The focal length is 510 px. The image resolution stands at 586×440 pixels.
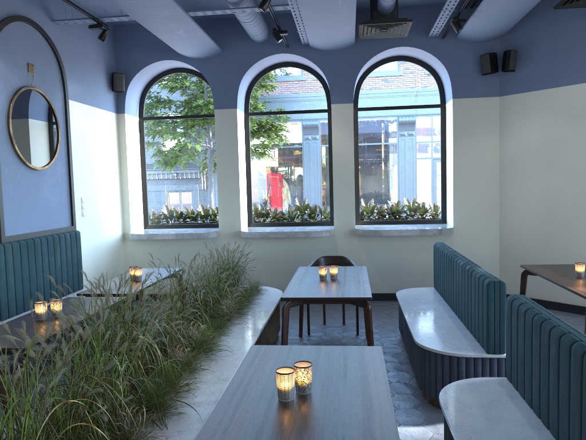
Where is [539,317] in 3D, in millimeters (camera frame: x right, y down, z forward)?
(1205, 477, 2483)

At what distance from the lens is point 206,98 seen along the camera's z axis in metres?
7.53

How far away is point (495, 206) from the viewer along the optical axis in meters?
6.70

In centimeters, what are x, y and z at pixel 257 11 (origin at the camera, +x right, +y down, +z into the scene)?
(-38, -224, 545)

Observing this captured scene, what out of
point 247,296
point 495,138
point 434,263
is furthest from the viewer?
point 495,138

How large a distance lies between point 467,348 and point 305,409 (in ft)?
6.45

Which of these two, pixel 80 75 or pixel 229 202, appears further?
pixel 229 202

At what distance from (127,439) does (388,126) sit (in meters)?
5.90

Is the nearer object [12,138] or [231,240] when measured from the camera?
[12,138]

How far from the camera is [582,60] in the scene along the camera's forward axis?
5.79m

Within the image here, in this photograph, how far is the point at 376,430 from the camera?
5.85 feet

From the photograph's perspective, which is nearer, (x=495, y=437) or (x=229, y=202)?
(x=495, y=437)

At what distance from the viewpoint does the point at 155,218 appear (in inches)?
305

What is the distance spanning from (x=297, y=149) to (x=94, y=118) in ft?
9.14

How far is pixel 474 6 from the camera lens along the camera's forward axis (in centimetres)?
655

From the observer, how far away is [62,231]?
570 centimetres

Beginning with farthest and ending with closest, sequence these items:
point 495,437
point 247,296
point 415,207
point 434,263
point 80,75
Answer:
point 415,207
point 80,75
point 434,263
point 247,296
point 495,437

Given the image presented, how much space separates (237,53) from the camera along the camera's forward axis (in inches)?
273

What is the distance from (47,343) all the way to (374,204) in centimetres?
461

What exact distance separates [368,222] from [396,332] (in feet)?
7.37

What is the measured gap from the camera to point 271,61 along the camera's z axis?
23.5 ft

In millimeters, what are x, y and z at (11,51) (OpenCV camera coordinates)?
(-2739, -1638, 4932)

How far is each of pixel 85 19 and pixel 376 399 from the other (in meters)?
5.27
